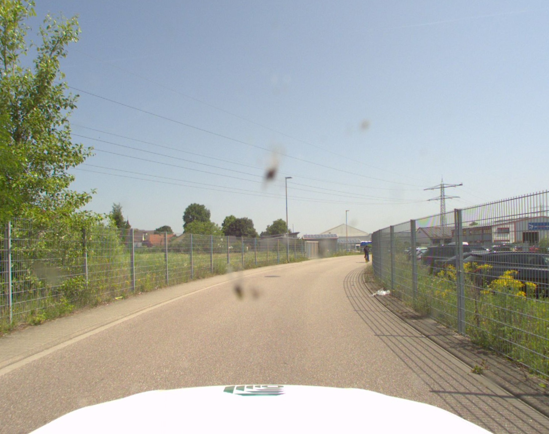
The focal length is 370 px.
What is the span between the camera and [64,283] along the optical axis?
308 inches

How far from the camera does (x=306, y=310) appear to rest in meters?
8.62

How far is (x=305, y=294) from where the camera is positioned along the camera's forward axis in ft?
38.3

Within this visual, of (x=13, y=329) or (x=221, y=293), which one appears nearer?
(x=13, y=329)

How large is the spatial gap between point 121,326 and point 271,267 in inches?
750

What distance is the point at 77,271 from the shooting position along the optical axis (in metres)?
9.41

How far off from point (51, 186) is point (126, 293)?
4014mm

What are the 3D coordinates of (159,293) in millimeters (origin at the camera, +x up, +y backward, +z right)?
(-2444, -11484, -3744)

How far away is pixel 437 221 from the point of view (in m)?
7.29

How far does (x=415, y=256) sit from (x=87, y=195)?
26.7 feet

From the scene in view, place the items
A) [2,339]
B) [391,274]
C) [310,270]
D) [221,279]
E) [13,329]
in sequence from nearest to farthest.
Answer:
[2,339]
[13,329]
[391,274]
[221,279]
[310,270]

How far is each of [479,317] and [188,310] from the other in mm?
5985

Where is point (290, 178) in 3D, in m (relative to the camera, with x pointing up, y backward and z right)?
(3.32, -33.42, 1.31)

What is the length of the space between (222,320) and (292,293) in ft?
14.9

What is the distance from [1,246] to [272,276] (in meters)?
12.3

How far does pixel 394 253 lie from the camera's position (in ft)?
35.9

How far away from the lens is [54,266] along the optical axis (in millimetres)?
8379

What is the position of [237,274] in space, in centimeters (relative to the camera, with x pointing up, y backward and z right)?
(-302, -1908, -199)

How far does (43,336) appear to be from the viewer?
5898 millimetres

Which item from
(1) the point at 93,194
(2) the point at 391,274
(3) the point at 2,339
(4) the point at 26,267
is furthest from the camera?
(2) the point at 391,274

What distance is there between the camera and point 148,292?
11.6 meters

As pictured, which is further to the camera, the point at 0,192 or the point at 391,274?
the point at 391,274
